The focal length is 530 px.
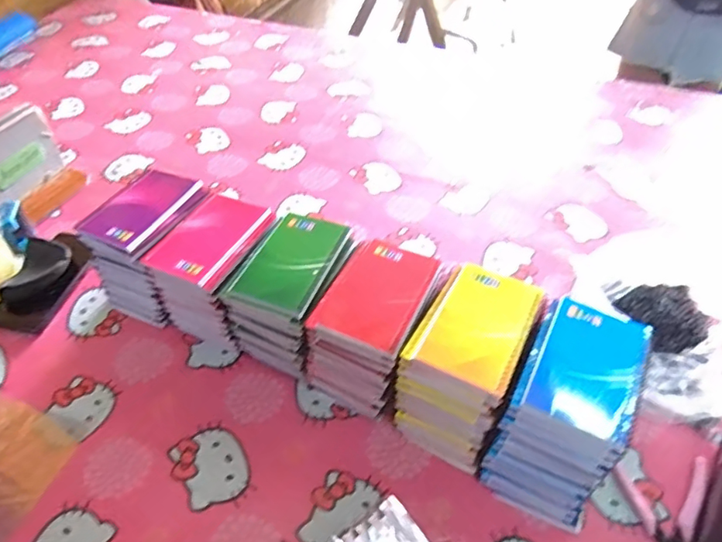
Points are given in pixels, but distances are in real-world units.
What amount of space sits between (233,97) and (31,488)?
76.7 centimetres

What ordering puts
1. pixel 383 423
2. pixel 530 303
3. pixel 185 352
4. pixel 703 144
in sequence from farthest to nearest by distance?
1. pixel 703 144
2. pixel 185 352
3. pixel 383 423
4. pixel 530 303

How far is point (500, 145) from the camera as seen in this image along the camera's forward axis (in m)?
0.95

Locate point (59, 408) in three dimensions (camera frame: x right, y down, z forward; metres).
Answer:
(-0.336, 0.153, 0.594)

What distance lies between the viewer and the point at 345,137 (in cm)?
95.8

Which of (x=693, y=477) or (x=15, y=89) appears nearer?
(x=693, y=477)

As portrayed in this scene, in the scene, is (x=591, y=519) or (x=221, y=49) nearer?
(x=591, y=519)

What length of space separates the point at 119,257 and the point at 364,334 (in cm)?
30.1

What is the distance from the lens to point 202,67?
113.4cm

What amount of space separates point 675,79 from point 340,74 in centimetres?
115.3

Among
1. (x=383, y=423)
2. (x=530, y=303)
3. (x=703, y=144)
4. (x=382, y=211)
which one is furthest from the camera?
(x=703, y=144)

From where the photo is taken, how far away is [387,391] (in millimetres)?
540

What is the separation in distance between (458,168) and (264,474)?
57.8cm

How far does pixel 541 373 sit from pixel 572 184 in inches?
19.74

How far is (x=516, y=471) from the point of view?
0.50 meters

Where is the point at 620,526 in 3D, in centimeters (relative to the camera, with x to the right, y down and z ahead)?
(24.7, 24.4, 50.9)

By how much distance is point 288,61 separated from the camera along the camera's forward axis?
116.8cm

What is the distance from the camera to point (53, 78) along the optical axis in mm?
1134

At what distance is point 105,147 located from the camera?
0.95 m

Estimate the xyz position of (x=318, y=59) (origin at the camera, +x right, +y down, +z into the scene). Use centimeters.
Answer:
(-9.2, -46.3, 116.4)

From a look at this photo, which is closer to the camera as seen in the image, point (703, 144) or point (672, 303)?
point (672, 303)

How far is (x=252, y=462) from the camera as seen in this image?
0.55m

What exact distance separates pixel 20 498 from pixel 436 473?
415 mm
